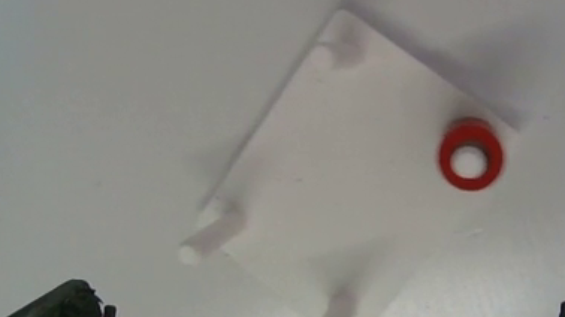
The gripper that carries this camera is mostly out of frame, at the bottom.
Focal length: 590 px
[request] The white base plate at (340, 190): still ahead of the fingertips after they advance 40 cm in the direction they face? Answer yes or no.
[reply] No
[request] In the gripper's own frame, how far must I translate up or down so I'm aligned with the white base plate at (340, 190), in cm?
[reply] Down by 11.2 cm
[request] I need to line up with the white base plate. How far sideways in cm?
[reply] Right by 0.9 cm
